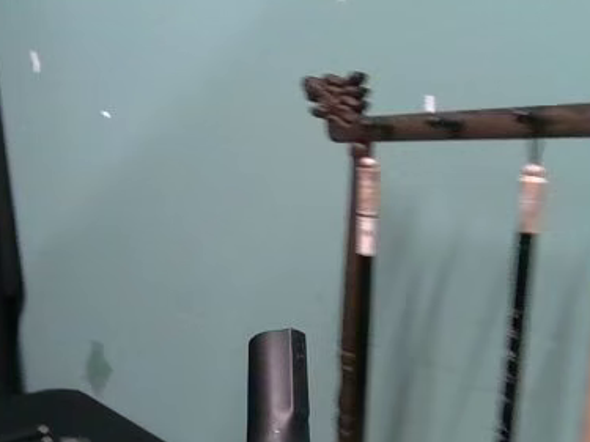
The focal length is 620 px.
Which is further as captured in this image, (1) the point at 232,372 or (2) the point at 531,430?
(1) the point at 232,372

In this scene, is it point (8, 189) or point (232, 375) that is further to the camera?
point (8, 189)

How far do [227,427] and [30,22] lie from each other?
0.65 meters

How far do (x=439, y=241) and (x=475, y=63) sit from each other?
0.416 ft

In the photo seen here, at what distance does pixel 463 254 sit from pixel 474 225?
2.2 cm

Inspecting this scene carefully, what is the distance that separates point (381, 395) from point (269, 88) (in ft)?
0.95

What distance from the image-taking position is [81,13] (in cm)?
79.9

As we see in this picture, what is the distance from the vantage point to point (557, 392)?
0.40 m

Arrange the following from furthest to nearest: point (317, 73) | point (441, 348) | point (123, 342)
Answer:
1. point (123, 342)
2. point (317, 73)
3. point (441, 348)

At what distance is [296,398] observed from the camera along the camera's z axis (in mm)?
164

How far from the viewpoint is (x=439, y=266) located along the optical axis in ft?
1.54

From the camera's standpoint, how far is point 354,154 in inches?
14.70

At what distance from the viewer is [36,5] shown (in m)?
0.88

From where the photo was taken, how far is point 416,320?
483 millimetres

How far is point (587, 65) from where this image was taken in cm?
39.3

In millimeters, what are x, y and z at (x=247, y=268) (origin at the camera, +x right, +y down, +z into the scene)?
(-46, 46, 599)

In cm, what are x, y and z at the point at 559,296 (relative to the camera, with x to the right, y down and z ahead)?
(16.7, 4.9, 39.9)

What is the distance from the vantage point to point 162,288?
697 millimetres

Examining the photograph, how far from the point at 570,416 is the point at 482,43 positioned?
0.25m

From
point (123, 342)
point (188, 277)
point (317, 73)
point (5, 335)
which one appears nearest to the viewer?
point (317, 73)

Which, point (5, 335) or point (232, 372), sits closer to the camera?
point (232, 372)

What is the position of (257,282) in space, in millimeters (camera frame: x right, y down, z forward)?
(-36, 59, 587)

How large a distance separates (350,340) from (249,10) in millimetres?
352
